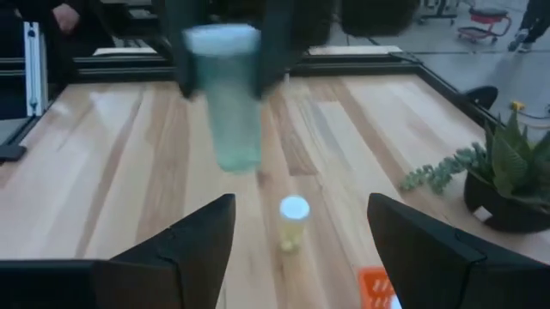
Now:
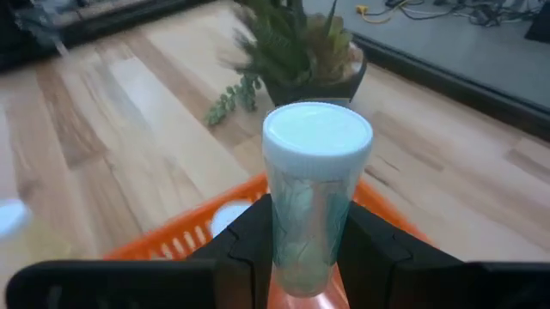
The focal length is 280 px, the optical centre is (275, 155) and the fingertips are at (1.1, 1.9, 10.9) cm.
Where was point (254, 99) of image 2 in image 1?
[445, 185]
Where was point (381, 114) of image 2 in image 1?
out of view
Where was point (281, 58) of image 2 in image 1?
[510, 174]
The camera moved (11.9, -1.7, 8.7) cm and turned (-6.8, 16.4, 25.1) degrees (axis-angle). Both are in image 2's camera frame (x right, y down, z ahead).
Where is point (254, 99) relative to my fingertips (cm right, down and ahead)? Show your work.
Same point in image 1: (445, 185)
Lens distortion: small
Without the rotation = (445, 185) rotated by (6.8, -16.4, -25.1) degrees = (343, 100)
Shift in x = 343 − 254 = 89 px
Pixels from centre = 343 − 275 = 68 px
Depth = (focal length × move right − pixels from centre × move ahead) ÷ shift = (280 × 11.9 − 68 × 8.7) ÷ 89 = (3332 − 591.6) ÷ 89 = 2740.4 ÷ 89 = 30.8 cm
Right of the camera = (x − centre x) × depth ÷ focal length = (254 − 275) × 30.8 ÷ 280 = -2.3 cm
Down from the camera = (y − centre y) × depth ÷ focal length = (99 − 155) × 30.8 ÷ 280 = -6.2 cm
From the fingertips = (right, down, depth) − fingertips = (-2.3, -6.2, 30.8) − (1.1, 1.9, 10.9) = (-3.4, -8.1, 19.9) cm
Between the fingers? no
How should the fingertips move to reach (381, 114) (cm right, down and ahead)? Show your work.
Same point in image 1: out of view, so can't triangulate
Estimated depth ≈ 29.3 cm
Right of the camera = (x − centre x) × depth ÷ focal length = (381 − 275) × 29.3 ÷ 280 = 11.1 cm
Down from the camera = (y − centre y) × depth ÷ focal length = (114 − 155) × 29.3 ÷ 280 = -4.3 cm
From the fingertips = (right, down, depth) − fingertips = (11.1, -4.3, 29.3) − (1.1, 1.9, 10.9) = (10.0, -6.2, 18.4) cm
Between the fingers? no
